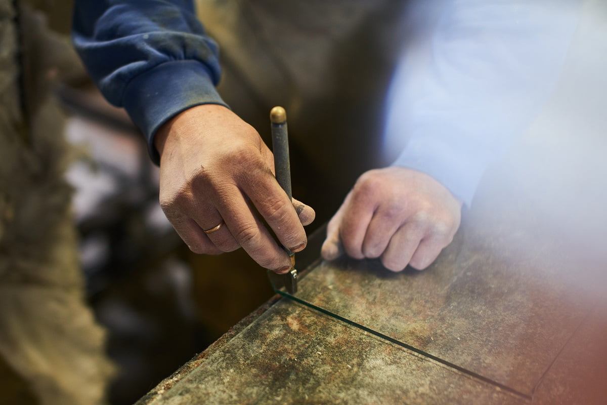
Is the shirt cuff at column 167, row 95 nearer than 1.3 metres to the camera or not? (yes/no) Yes
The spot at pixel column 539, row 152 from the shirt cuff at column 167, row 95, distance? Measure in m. 0.374 metres
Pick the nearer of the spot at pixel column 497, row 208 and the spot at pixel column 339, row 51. The spot at pixel column 497, row 208
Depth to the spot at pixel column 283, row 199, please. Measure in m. 0.484 metres
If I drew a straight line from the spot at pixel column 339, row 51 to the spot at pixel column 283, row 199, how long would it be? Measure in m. 0.359 metres
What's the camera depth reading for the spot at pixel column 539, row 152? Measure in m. 0.630 metres
